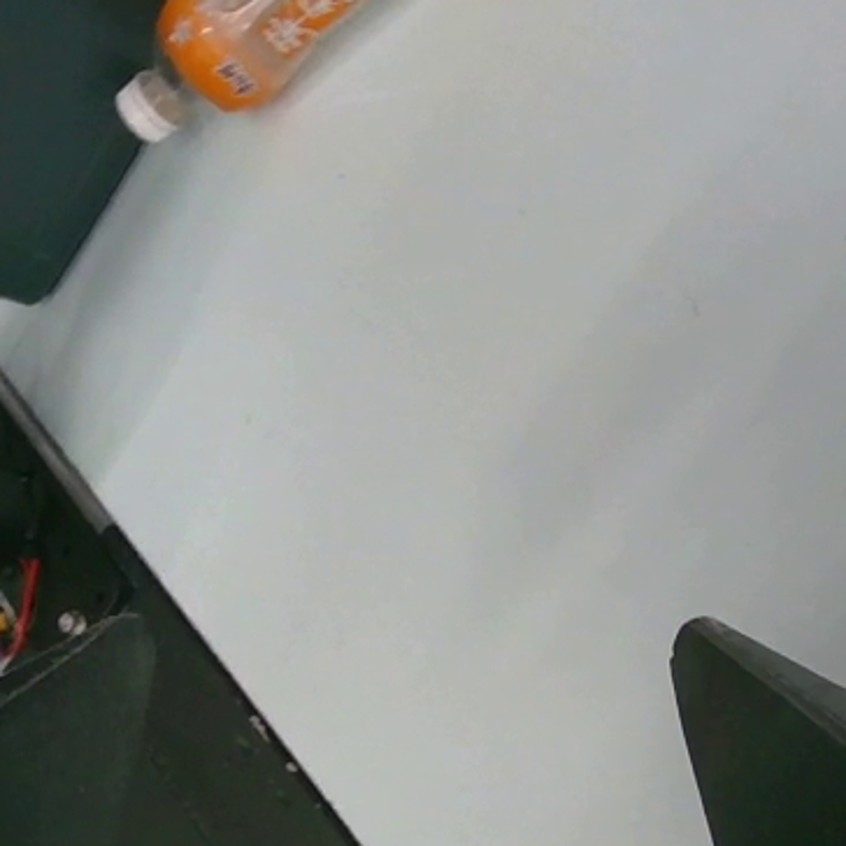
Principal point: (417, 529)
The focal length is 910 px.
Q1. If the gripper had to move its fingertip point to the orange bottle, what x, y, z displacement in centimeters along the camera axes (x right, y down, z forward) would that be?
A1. (-8.0, -24.6, 25.9)

